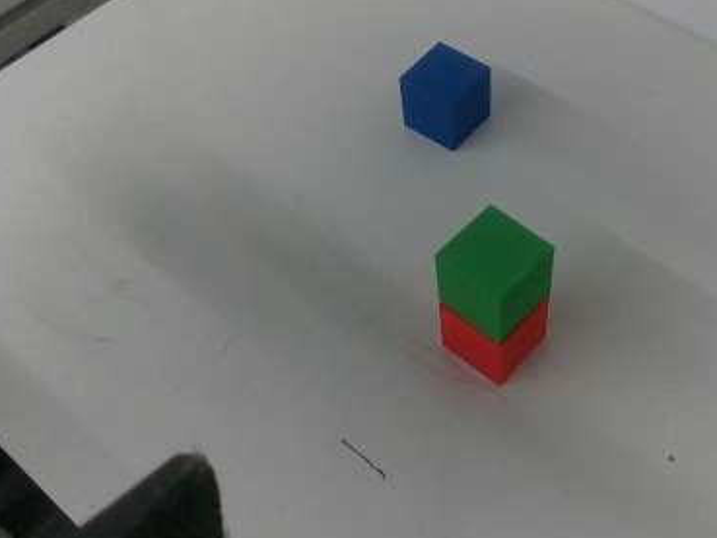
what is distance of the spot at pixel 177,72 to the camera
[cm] 74.8cm
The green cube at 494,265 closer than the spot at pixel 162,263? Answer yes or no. Yes
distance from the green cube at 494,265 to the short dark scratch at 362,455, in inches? 5.9in
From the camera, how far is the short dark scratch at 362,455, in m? 0.542m
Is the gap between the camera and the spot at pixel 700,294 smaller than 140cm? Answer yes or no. Yes
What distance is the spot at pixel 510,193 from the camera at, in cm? 63.7cm
